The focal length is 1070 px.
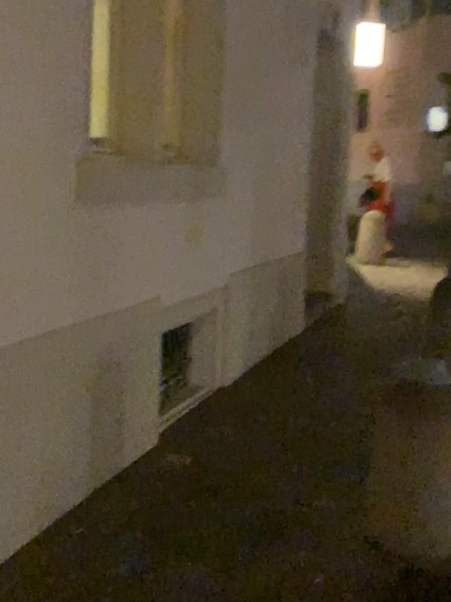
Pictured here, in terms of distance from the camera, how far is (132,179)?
186 inches

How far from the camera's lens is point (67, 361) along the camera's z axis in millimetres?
4208

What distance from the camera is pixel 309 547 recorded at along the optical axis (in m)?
4.08

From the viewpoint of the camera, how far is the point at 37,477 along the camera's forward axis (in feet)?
13.2

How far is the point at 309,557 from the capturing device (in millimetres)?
3992

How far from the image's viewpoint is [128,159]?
15.9 ft

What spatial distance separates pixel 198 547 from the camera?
400 cm

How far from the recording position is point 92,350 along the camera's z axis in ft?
14.5

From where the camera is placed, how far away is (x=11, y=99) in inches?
141
